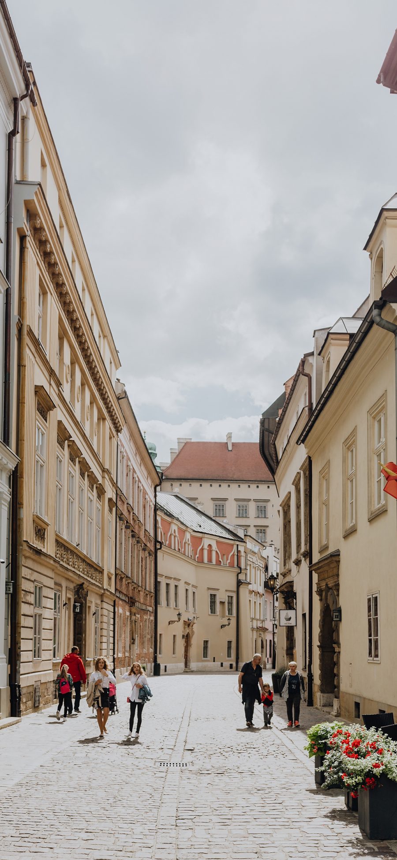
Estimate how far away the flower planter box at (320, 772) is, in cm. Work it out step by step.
Opposite edges: (319, 755), (319, 786)
Physical size: about 36.0 cm
Size in pixels = 786 - 755 = 31 px
Focal length: about 980 px
Distance from the camera = focal length * physical size / size in pixels = 980 * 36.0 / 31 = 1138.1 cm
